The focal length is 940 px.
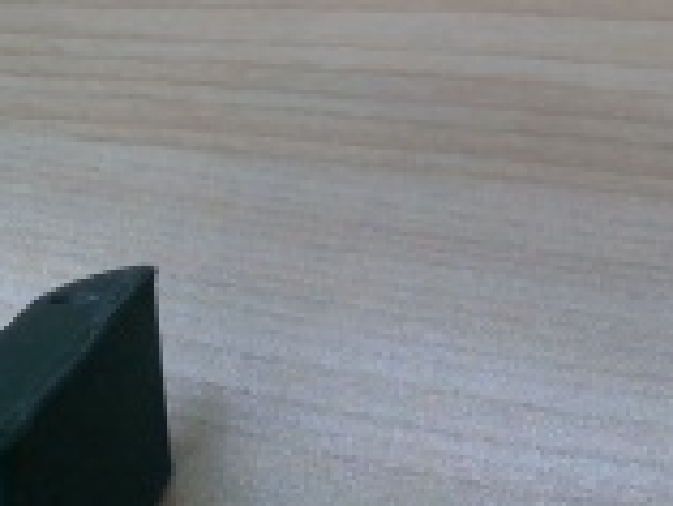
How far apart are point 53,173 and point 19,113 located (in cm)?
1.2

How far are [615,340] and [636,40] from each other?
48 mm

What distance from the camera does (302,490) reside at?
4.09 inches

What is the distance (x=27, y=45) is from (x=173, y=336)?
5.4 centimetres

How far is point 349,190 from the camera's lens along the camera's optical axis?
123 millimetres

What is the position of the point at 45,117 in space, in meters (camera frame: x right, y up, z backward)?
(-0.040, 0.019, -0.133)

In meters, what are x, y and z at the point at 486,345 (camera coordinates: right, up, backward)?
(0.018, -0.011, -0.111)

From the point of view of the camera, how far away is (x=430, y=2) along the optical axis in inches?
5.47

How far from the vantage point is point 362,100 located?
131 millimetres

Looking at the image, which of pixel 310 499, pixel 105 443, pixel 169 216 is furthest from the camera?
pixel 169 216

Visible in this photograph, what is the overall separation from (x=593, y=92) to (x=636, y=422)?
48mm

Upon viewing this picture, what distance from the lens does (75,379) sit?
0.240 feet

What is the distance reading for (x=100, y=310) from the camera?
0.08 m

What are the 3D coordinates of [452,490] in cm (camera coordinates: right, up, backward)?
(1.3, -2.6, -10.2)

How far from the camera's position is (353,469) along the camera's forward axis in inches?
4.11

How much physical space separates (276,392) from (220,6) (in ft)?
0.20

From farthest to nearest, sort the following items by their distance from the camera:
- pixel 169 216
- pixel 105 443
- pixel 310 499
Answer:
pixel 169 216, pixel 310 499, pixel 105 443

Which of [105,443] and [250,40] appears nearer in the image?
[105,443]

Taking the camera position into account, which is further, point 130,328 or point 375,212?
point 375,212

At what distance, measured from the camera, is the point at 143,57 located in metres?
0.14

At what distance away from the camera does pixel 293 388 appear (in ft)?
0.36

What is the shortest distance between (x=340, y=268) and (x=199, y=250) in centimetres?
1.8

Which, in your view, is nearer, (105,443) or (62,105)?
(105,443)
